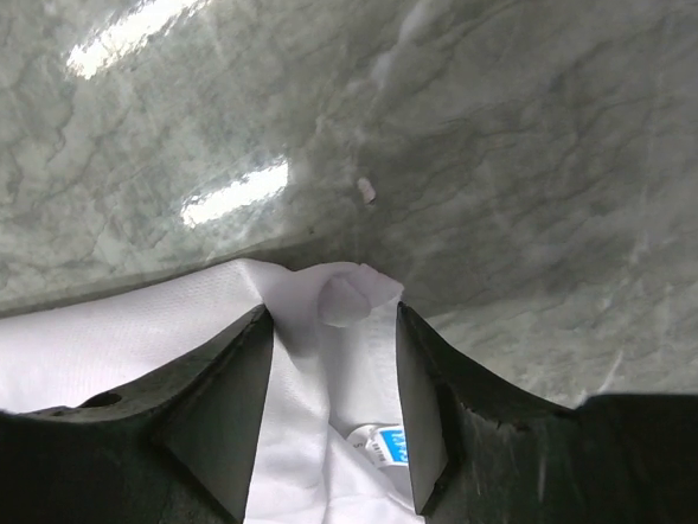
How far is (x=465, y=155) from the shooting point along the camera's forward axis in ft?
0.383

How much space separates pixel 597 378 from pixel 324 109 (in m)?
0.129

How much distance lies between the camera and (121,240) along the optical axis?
0.487ft

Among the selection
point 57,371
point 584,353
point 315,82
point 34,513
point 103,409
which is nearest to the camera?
point 34,513

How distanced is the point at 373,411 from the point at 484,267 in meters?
0.079

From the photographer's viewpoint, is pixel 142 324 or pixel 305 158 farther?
pixel 142 324

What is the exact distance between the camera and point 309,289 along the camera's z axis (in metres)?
0.144

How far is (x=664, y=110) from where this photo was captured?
104 millimetres

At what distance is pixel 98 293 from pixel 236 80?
0.099 meters

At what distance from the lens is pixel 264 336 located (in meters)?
0.134

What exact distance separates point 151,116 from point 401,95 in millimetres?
65

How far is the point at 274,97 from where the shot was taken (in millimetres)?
114

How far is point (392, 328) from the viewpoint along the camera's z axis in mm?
155

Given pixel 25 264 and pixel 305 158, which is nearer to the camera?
pixel 305 158

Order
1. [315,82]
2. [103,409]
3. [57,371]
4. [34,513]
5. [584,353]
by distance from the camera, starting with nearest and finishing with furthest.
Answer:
1. [34,513]
2. [103,409]
3. [315,82]
4. [584,353]
5. [57,371]

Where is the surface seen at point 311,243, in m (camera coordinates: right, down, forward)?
(-0.011, -0.006, 0.140)

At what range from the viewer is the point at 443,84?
10.7 cm

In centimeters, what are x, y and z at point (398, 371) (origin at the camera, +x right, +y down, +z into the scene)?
(1.5, 3.3, 13.9)

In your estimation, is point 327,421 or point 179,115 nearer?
point 179,115

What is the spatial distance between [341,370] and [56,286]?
10.7cm

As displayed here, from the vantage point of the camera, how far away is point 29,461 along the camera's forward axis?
43 mm

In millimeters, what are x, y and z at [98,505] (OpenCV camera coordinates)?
(-30, 29, 55)

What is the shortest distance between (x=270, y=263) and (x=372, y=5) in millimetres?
79
